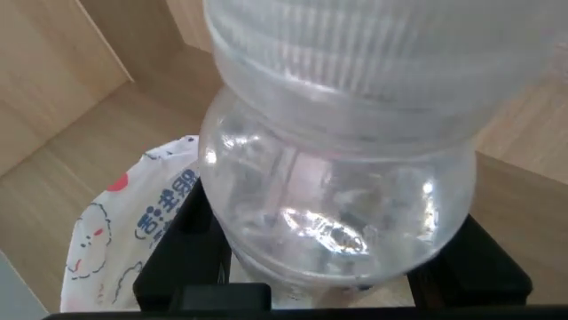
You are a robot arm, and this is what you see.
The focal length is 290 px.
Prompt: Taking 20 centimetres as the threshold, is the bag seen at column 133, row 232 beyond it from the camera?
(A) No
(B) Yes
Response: (B) Yes

